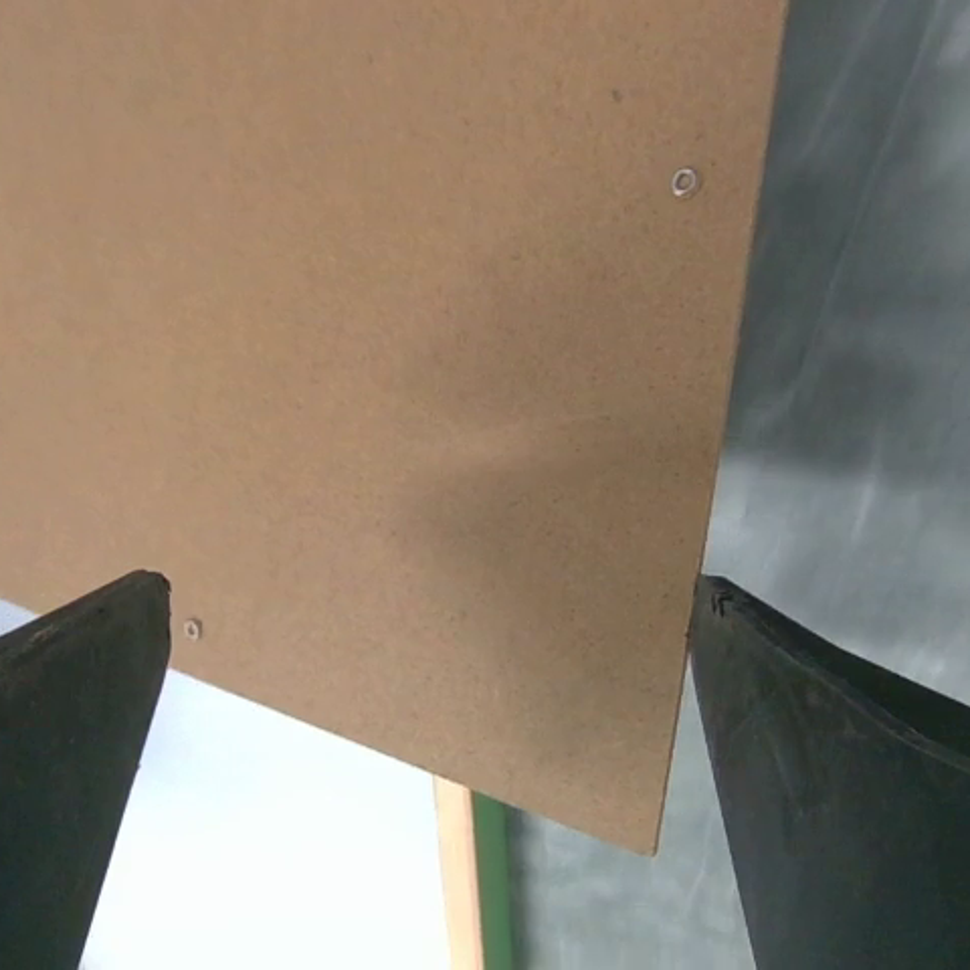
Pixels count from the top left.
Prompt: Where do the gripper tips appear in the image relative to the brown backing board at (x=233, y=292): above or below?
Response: below

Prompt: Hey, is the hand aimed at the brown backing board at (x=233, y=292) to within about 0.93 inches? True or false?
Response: false

